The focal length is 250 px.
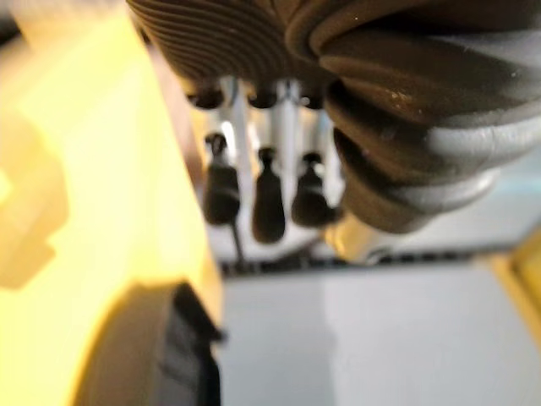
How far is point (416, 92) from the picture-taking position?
0.160ft

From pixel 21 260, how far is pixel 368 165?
156 mm

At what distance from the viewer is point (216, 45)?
0.074 meters

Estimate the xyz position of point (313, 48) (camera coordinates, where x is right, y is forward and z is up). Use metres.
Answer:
(0.008, 0.062, 0.039)

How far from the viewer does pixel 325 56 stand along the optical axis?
60 mm

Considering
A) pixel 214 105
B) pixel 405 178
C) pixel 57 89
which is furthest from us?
pixel 57 89

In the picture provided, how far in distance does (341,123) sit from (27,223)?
14.9 centimetres

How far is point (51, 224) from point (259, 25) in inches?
5.73

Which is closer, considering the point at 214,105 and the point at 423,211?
the point at 423,211

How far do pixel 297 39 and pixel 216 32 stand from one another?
2.4cm

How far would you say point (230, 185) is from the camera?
115 millimetres

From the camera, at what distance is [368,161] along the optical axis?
0.069m

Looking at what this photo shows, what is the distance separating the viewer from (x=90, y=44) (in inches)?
6.57

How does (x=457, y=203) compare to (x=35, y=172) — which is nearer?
(x=457, y=203)

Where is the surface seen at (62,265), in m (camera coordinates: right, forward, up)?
(-0.122, 0.141, -0.030)

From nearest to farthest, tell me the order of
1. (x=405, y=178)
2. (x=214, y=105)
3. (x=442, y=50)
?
(x=442, y=50) < (x=405, y=178) < (x=214, y=105)

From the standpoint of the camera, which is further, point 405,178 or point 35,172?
point 35,172

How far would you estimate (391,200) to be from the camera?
69 millimetres

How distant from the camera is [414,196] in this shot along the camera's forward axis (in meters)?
0.068

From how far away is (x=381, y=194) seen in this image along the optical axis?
0.069m

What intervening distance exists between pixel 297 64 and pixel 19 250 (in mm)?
145

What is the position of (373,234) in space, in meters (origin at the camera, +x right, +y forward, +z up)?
(0.031, 0.086, -0.008)
